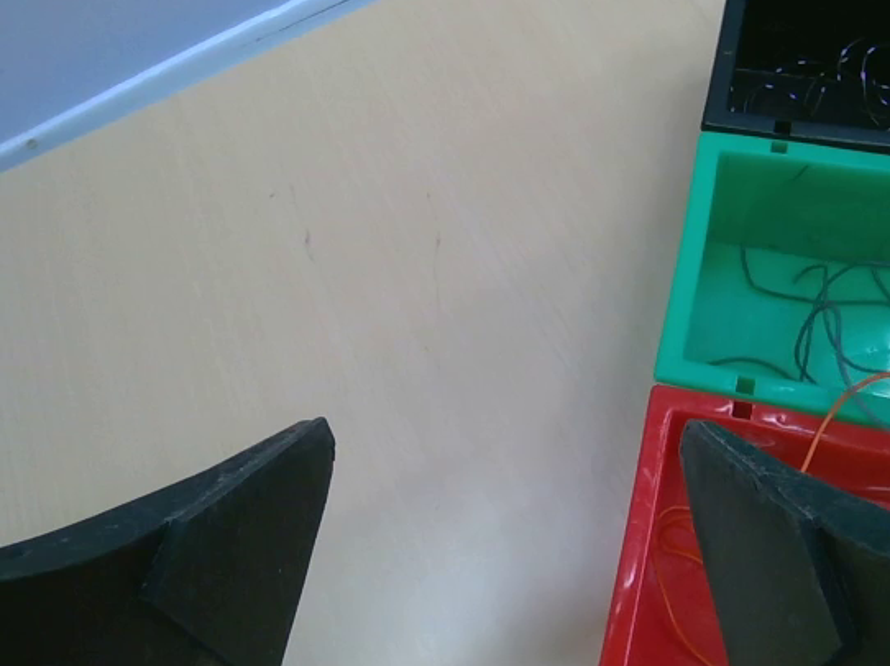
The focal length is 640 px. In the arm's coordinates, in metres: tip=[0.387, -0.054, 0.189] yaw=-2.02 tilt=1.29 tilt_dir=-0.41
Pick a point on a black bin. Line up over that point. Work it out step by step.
Black bin: pixel (848, 53)
Where the gripper would land: (565, 532)
Offset right in the picture ≈ 0.167 m
Offset up in the picture ≈ 0.248 m
Picture right, in the arm's axes = (cos(yaw), sin(yaw)) = (cos(-2.02), sin(-2.02)) = (-0.434, -0.901)
Picture up, in the arm's axes = (-sin(yaw), cos(yaw)) = (0.901, -0.434)
Move = offset right * picture right + offset up * picture up = 0.167 * (-0.434, -0.901) + 0.248 * (0.901, -0.434) = (0.151, -0.258) m
Goal = tip + move = (0.387, -0.054) + (0.151, -0.258) = (0.538, -0.312) m
Distance to move = sqrt(0.151^2 + (-0.258)^2) = 0.299 m
Lined up before moving (within 0.02 m)? 0.299 >= 0.02, so no
